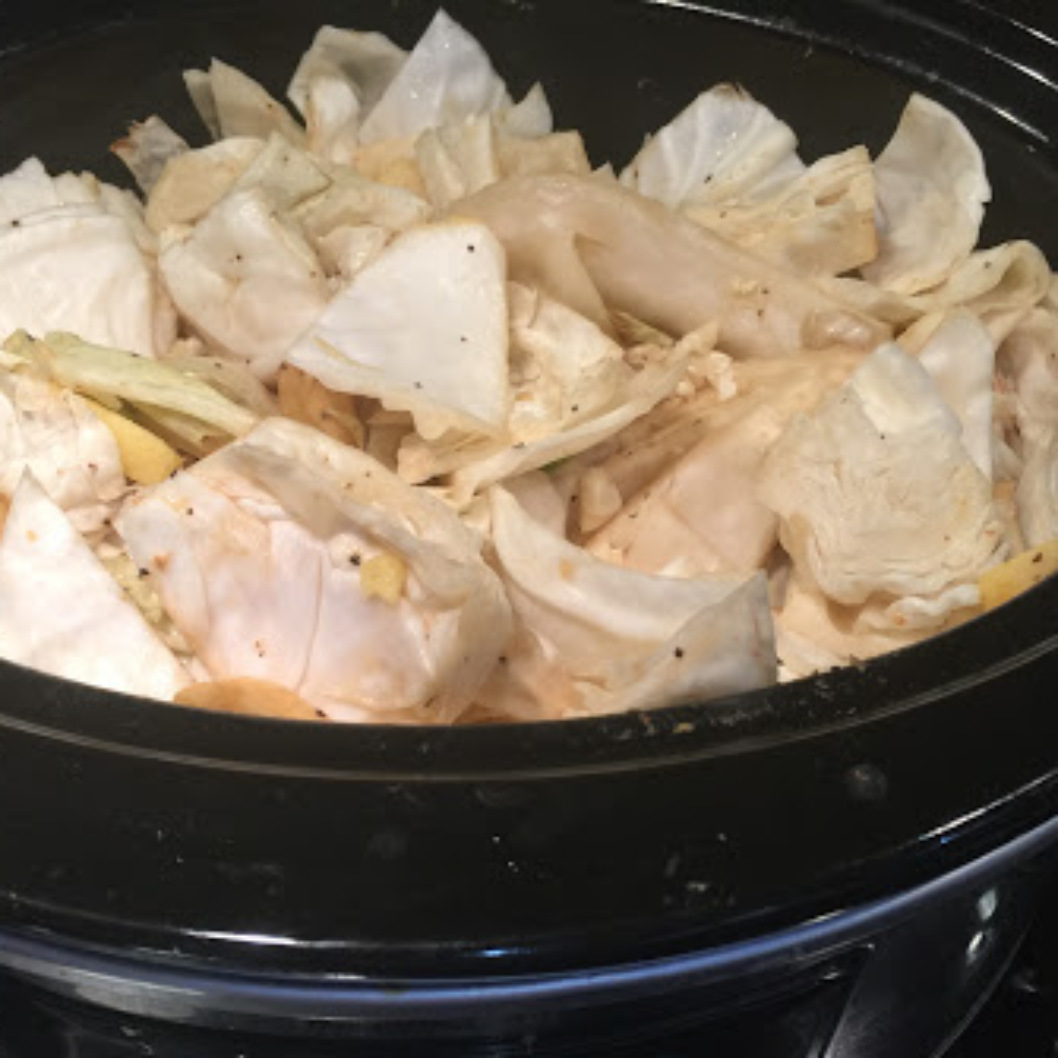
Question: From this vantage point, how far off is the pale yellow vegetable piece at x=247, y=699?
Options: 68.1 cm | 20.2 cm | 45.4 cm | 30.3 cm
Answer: 45.4 cm

